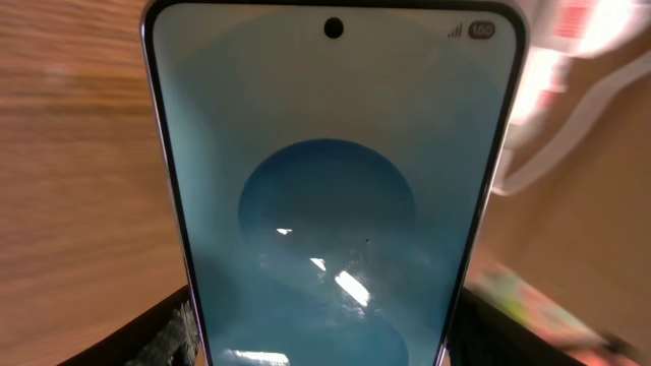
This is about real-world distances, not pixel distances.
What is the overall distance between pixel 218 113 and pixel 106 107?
8.0cm

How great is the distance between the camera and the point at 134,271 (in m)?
0.168

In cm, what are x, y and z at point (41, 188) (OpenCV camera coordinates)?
(-10.6, 0.2, 12.1)

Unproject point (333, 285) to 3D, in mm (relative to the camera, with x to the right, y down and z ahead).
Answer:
(2, 25, 81)

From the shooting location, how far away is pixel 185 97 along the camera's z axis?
0.064m

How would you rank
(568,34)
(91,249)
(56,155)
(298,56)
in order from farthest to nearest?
(568,34), (91,249), (56,155), (298,56)

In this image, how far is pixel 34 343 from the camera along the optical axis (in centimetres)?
15.9

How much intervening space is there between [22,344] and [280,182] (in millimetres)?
177

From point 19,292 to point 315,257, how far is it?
146 millimetres

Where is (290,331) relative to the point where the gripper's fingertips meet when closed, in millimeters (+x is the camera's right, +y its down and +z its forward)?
(-8, 5, -9)

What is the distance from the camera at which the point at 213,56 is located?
61 mm

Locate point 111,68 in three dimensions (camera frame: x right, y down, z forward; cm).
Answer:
(-7.4, -4.0, 11.2)

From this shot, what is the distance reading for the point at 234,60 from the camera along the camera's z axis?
0.202ft

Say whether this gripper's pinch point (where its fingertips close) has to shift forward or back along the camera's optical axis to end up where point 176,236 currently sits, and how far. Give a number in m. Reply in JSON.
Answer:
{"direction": "forward", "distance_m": 0.075}

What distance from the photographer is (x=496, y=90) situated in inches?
2.50

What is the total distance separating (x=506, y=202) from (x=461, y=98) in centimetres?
47.3

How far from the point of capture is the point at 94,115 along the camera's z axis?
117 millimetres

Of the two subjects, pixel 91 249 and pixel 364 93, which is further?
pixel 91 249

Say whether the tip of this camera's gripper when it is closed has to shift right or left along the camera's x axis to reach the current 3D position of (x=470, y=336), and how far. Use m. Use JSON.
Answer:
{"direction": "right", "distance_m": 0.035}

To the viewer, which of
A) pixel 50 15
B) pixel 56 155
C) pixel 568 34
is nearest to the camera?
pixel 50 15

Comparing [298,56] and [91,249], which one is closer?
[298,56]

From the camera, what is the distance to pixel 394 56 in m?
0.061

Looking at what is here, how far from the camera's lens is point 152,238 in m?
0.162

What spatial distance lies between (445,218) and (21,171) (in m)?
0.140

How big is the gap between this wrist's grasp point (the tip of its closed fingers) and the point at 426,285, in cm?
3.1

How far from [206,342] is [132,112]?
0.089 meters

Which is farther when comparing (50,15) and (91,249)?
(91,249)
